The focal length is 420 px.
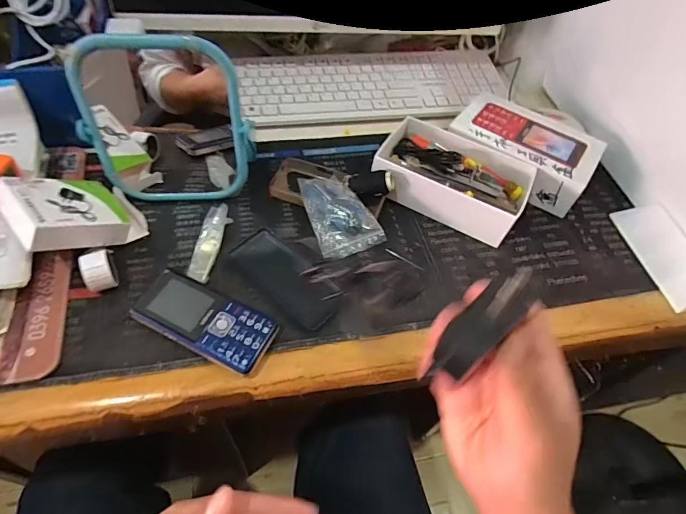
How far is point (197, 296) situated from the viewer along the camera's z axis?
0.39 m

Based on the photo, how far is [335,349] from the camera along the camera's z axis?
15.44 inches

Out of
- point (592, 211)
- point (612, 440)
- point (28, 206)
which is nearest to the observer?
point (28, 206)

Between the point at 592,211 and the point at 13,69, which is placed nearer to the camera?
the point at 13,69

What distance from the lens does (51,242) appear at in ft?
1.20

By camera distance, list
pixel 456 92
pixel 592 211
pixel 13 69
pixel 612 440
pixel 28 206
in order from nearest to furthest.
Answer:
pixel 28 206 → pixel 13 69 → pixel 592 211 → pixel 456 92 → pixel 612 440

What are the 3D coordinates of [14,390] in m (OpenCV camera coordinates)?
(-0.273, 0.111, 0.340)

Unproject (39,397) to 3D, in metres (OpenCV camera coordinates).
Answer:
(-0.252, 0.116, 0.339)

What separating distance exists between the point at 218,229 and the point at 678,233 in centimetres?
51.0

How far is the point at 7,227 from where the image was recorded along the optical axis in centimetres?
37.9

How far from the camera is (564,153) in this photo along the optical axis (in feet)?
1.66

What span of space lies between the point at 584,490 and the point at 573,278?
901 mm

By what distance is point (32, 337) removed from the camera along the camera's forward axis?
0.36 m

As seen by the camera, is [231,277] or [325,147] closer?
[231,277]

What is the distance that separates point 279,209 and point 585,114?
1.521 feet

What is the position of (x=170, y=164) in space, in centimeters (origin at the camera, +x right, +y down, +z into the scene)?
(-22.5, -12.0, 53.9)

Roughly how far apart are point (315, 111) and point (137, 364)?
392 millimetres

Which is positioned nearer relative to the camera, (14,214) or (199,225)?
(14,214)

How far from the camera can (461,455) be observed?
0.27m

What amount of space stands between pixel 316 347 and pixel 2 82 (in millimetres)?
431

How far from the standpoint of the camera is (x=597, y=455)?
1088 mm

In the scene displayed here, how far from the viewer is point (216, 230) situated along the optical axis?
1.478ft

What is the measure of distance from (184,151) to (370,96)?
0.27m
